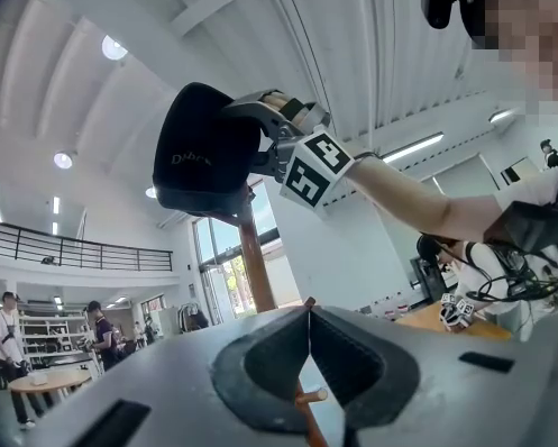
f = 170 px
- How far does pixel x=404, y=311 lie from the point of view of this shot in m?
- It's 2.71 m away.
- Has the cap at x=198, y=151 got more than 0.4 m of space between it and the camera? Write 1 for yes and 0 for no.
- 0
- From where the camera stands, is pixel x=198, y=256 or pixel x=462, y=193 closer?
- The closer one is pixel x=462, y=193.
